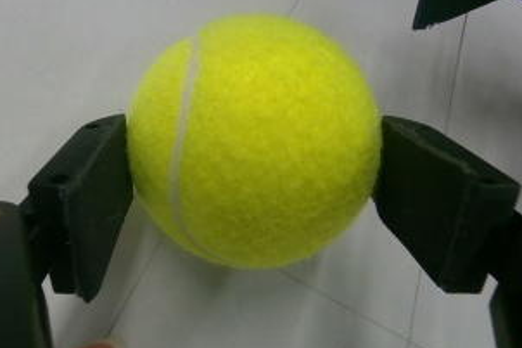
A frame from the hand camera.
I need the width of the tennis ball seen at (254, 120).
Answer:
In reality, the tennis ball seen at (254, 120) is 6.3 cm wide.
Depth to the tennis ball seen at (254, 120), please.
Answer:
The image puts the tennis ball seen at (254, 120) at a depth of 8.0 cm.
